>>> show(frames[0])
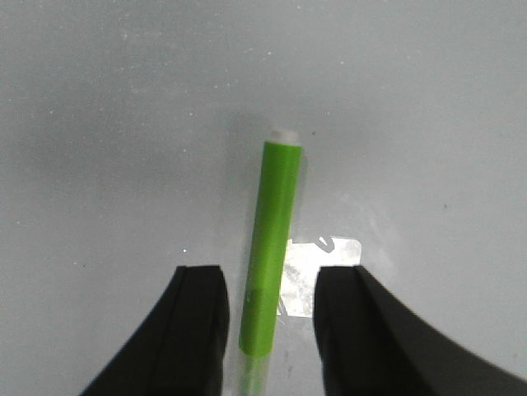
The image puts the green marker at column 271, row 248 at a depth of 170mm.
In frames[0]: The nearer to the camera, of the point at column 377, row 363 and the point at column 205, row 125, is the point at column 377, row 363.
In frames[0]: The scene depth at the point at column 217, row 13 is 168mm.
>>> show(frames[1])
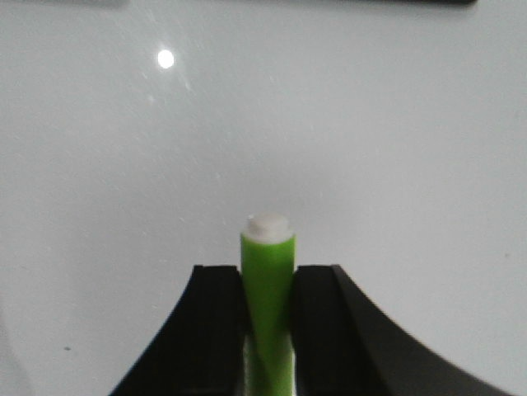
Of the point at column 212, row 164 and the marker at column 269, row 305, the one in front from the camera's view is the marker at column 269, row 305.
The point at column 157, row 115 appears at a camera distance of 261mm.
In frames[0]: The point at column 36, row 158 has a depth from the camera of 174mm.
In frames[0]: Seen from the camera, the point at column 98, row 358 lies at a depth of 189mm.
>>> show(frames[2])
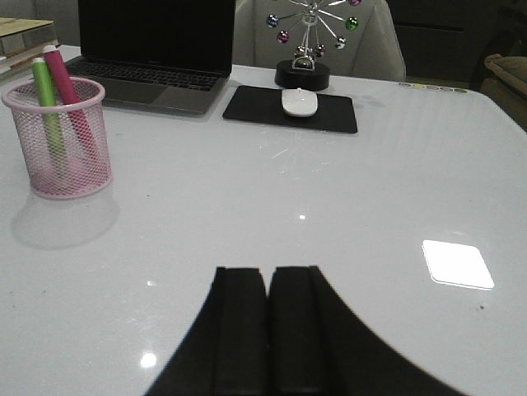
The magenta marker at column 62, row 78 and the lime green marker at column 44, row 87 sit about 20mm from each other.
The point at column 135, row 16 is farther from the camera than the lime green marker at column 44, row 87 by 358mm.
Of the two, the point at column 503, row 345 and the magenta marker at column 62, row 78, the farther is the magenta marker at column 62, row 78.
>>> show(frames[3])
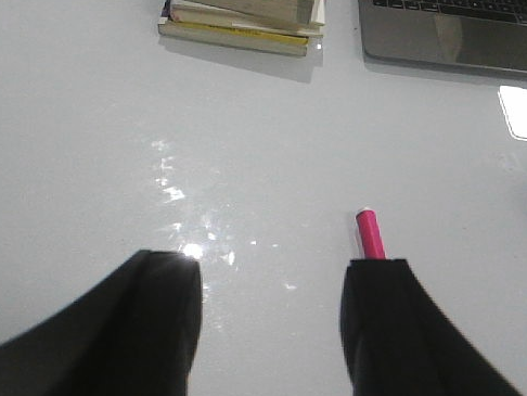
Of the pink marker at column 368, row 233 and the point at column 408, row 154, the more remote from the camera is the point at column 408, row 154.
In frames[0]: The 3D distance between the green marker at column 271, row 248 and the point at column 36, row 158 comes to 107mm.
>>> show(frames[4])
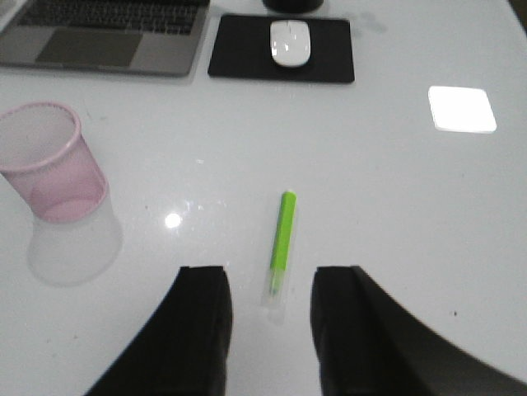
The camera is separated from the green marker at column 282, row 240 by 405mm.
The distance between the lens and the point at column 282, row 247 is 401mm.
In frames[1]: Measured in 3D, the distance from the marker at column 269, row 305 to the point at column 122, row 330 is 163mm.
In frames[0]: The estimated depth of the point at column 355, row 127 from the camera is 176mm.
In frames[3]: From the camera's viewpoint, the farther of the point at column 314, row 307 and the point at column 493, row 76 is the point at column 493, row 76.
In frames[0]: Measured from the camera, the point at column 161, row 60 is 170mm away.
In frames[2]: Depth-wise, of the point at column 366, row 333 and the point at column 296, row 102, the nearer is the point at column 366, row 333.
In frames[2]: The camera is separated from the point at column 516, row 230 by 426mm.
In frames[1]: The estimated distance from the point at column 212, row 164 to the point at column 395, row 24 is 152mm.
